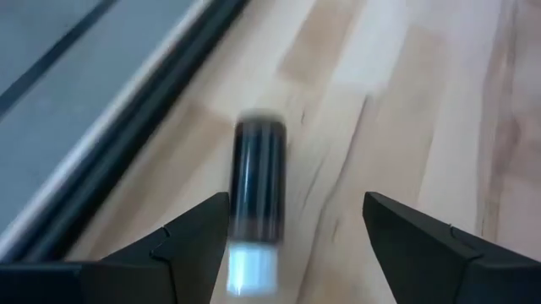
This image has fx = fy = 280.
Q: my fingertips and the small black paint bottle at [255, 190]: how far apart? (Unit: centimetres)
A: 4.2 cm
